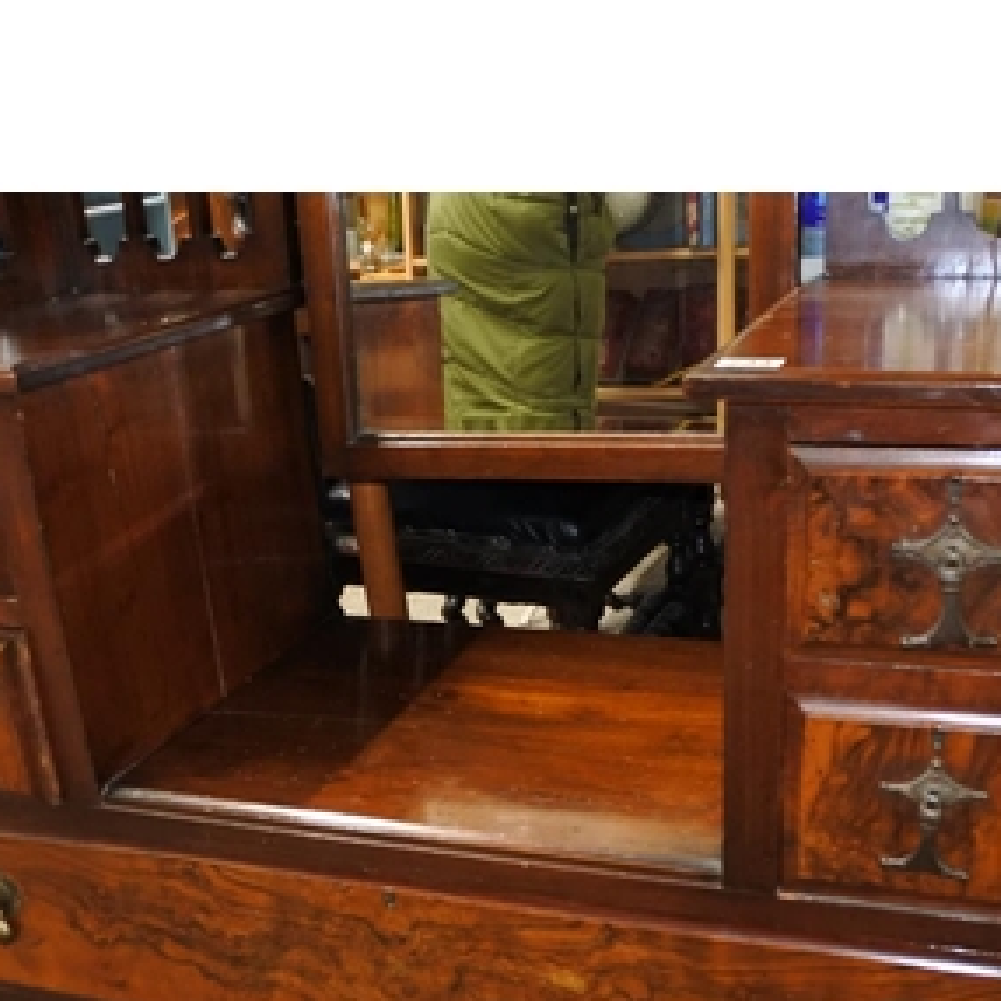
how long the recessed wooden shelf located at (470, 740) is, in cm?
Probably 57.2 centimetres.
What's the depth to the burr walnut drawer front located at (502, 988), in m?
About 1.947 metres from the camera.
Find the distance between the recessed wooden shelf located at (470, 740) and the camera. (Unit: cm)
I'd estimate 207.4 centimetres.
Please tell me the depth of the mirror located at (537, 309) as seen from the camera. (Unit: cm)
Roughly 222.1 centimetres from the viewpoint.
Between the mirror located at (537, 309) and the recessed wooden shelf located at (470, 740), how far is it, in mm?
Straight line: 484 millimetres.
